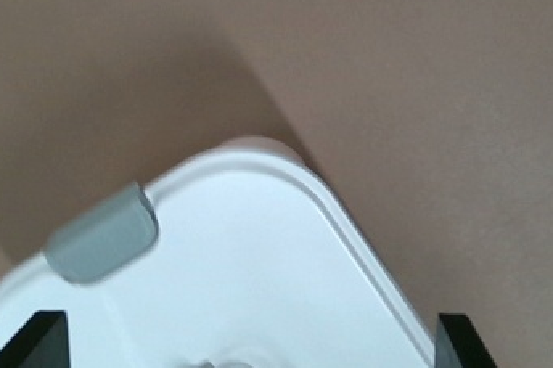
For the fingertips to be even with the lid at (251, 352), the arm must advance 18.6cm.
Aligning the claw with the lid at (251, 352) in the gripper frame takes 1.3cm left and 9.3cm down.
